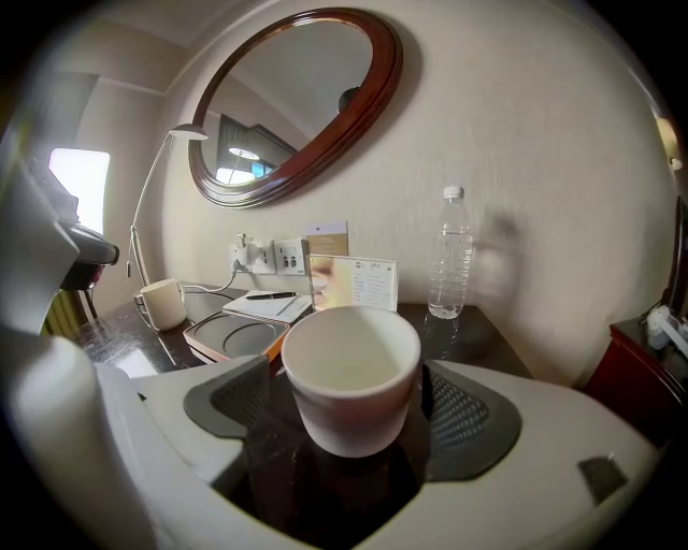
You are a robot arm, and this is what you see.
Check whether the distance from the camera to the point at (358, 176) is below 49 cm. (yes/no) Yes
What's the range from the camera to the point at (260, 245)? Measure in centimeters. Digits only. 40.1
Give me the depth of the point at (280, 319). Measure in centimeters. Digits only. 28.4
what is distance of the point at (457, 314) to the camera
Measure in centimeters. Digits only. 24.7
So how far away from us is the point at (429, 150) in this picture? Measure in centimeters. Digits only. 24.4
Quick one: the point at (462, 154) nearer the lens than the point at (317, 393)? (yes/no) No
